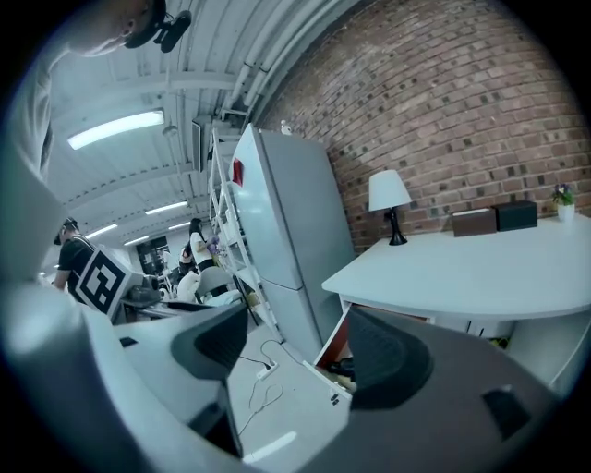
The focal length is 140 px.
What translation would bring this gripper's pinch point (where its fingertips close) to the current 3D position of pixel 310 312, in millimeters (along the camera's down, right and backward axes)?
(342, 77, -545)

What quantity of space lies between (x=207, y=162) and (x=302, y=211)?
8.547 ft

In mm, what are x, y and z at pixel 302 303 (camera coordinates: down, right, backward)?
(328, 26, -627)

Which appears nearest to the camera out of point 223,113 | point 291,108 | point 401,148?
point 401,148

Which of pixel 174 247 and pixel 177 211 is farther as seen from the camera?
pixel 174 247

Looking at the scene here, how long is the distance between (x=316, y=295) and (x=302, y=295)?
9.5 centimetres

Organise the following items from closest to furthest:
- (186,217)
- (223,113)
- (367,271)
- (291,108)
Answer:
(367,271)
(291,108)
(223,113)
(186,217)

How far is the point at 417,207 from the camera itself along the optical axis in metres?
0.60

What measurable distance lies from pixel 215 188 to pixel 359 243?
1.91 meters

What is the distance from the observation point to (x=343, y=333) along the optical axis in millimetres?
456

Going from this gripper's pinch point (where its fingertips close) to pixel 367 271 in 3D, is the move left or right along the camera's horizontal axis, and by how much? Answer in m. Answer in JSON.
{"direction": "right", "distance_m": 0.269}

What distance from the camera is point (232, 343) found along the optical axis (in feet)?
0.21

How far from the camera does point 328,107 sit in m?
0.81

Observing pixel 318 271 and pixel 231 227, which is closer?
pixel 318 271

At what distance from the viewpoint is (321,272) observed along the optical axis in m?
0.72

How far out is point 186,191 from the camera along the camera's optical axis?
10.714 ft

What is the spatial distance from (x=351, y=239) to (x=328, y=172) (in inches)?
20.15

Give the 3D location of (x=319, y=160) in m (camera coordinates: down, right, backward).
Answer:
(-0.476, 0.141, -0.822)

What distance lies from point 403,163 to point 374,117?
32.7 centimetres

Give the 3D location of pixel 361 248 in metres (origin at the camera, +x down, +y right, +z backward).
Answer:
(0.102, 0.467, -0.953)

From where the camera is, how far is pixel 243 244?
1.01 metres

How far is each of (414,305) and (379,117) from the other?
3.074 ft

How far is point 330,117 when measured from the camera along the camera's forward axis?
2.739ft

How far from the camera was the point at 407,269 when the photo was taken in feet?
1.26

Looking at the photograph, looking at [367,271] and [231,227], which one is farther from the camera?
[231,227]

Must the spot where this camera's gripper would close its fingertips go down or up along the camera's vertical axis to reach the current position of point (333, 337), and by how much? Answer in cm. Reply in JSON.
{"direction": "down", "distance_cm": 31.3}

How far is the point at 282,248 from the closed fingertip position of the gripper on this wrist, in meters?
0.51
